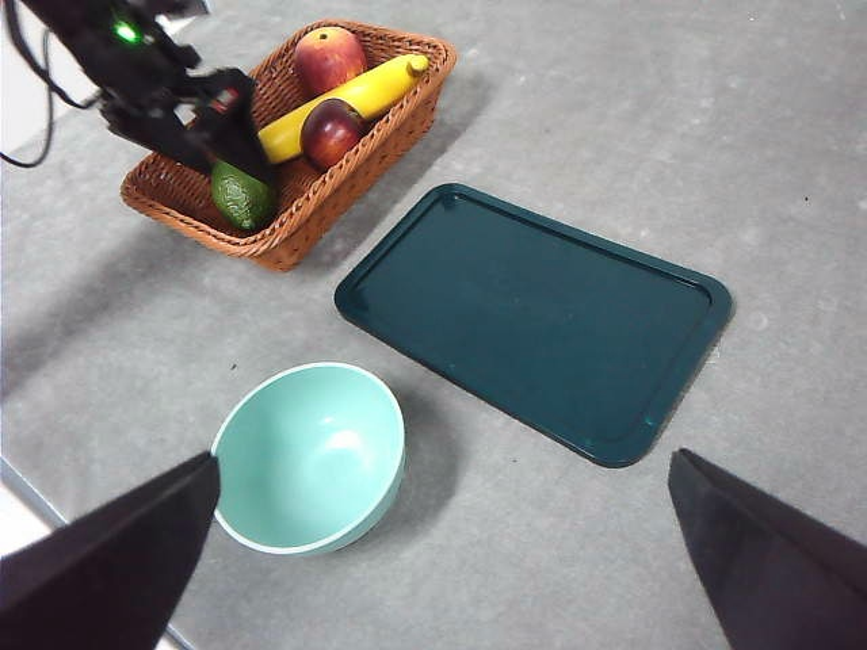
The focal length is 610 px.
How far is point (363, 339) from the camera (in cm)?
46.9
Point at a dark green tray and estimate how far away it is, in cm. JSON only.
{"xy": [534, 317], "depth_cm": 44.7}
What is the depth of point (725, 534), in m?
0.101
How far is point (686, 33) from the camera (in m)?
0.617
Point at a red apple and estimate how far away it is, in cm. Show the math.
Position in the image: (329, 58)
Edge pixels: (296, 74), (358, 41)
Size in pixels = √((358 − 296)² + (74 − 41)²) = 70 px
True size ≈ 6.9 cm
Distance = focal length × true size ÷ size in pixels = 610 × 6.9 ÷ 70 = 60.1 cm
